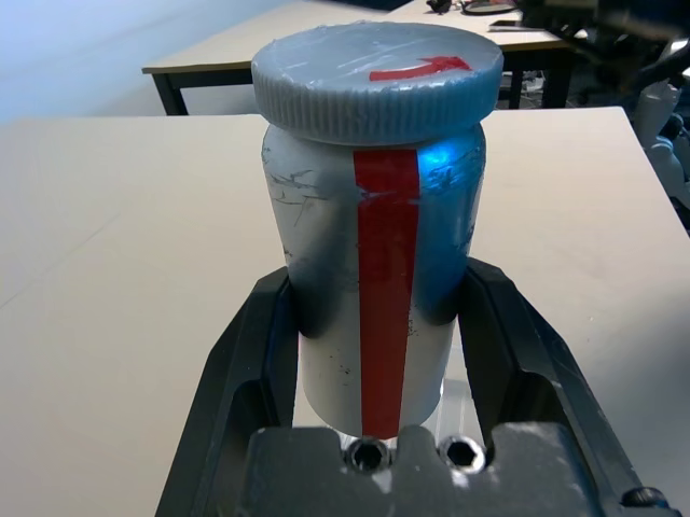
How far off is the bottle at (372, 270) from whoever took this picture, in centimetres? The depth is 9.6 centimetres.
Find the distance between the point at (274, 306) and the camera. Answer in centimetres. About 9.8 centimetres from the camera.
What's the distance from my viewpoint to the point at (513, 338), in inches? Its depth is about 3.3 inches.
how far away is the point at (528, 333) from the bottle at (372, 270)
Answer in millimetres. Roughly 35 millimetres in a straight line.
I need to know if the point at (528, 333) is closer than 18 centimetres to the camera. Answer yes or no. yes
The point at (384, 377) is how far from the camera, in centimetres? I'd say 11.5 centimetres.
